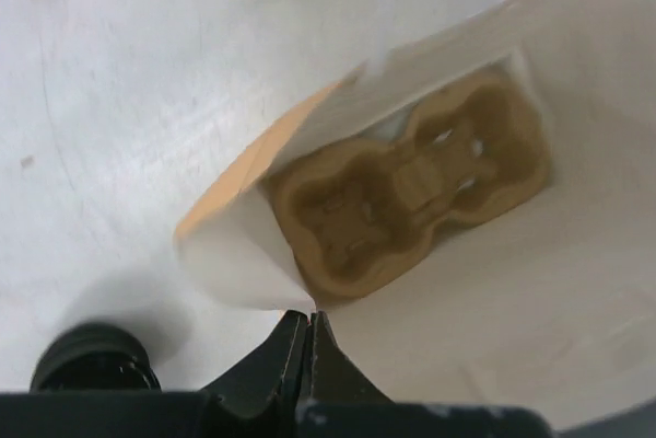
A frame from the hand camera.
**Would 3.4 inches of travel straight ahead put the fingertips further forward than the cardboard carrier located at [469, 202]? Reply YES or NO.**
NO

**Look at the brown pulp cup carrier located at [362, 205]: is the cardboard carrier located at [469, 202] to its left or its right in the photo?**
Right

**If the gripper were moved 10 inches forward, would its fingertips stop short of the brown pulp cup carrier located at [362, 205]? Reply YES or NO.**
NO

